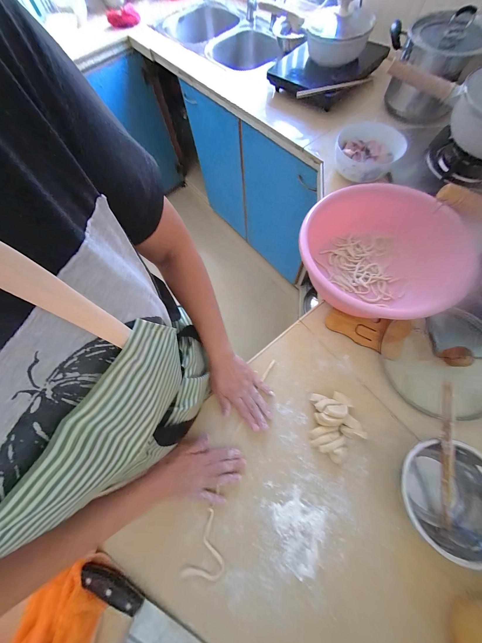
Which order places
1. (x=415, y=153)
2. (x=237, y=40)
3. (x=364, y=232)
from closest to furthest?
(x=364, y=232) < (x=415, y=153) < (x=237, y=40)

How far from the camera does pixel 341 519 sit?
1.196 feet

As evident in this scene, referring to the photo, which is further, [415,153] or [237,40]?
[237,40]

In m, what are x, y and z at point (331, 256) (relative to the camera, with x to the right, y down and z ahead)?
(0.229, -0.162, 0.529)

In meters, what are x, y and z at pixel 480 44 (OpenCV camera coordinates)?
(0.635, -0.734, 0.558)

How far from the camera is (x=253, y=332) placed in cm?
149.4

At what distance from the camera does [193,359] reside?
14.33 inches

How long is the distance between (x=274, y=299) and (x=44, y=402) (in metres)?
1.376

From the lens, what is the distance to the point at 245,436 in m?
0.409

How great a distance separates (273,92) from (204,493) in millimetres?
1261

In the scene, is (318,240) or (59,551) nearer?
(59,551)

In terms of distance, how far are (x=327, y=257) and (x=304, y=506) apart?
0.525 metres

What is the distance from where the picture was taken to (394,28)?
58.0 cm

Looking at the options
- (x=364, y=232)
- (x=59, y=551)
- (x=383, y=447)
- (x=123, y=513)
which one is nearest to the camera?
(x=59, y=551)

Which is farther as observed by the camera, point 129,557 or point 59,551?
point 129,557

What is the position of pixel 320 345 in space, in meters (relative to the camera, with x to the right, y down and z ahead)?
(0.177, 0.053, 0.466)

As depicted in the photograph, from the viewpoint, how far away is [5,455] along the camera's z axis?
0.440 ft

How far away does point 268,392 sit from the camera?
0.430 metres

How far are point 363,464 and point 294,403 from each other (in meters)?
0.158

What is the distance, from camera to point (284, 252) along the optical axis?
1.241m

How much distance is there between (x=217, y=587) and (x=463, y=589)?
383 millimetres

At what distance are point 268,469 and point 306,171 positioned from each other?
89.9cm

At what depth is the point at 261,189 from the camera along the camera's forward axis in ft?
3.547
